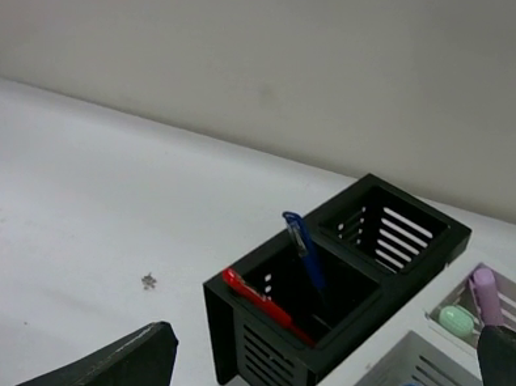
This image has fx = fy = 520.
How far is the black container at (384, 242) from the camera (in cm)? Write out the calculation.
Real span ≈ 22.3 cm
Opposite edges: (222, 383), (405, 192)
Apparent span = √((405 − 222)² + (383 − 192)²) = 265 px
Distance = focal length × real span ÷ apparent span = 520 × 22.3 ÷ 265 = 43.8 cm
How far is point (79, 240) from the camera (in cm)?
54.9
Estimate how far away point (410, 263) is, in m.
0.373
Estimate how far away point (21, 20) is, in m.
0.686
